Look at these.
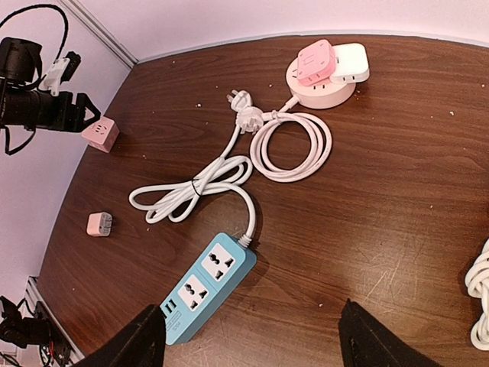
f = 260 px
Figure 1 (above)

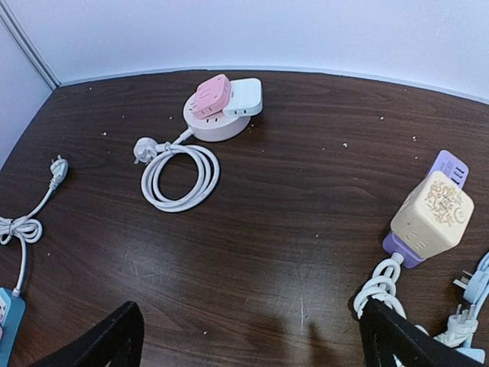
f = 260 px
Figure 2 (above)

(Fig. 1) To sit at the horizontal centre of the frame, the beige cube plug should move right.
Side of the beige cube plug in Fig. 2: right.
